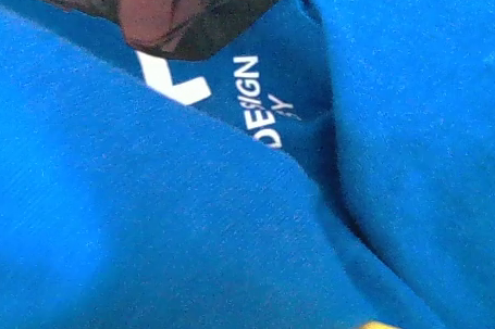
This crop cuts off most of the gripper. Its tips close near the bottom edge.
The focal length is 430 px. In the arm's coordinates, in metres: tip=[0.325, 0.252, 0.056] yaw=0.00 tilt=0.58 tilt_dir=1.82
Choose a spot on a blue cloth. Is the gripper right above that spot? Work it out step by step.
Blue cloth: pixel (38, 209)
Going straight down, the gripper lands at: (191, 324)
Offset right in the picture ≈ -0.012 m
Offset up in the picture ≈ 0.025 m
Picture right, in the arm's axes = (cos(yaw), sin(yaw)) = (cos(0.00), sin(0.00)) = (1.000, 0.000)
Picture up, in the arm's axes = (-sin(yaw), cos(yaw)) = (0.000, 1.000)
Move = offset right × picture right + offset up × picture up = -0.012 × (1.000, 0.000) + 0.025 × (0.000, 1.000) = (-0.012, 0.025) m
Target = tip + move = (0.325, 0.252) + (-0.012, 0.025) = (0.313, 0.277) m
Length of the move = √((-0.012)² + 0.025²) = 0.028 m
Lined up (within 0.02 m)? 0.028 ≥ 0.02, so no
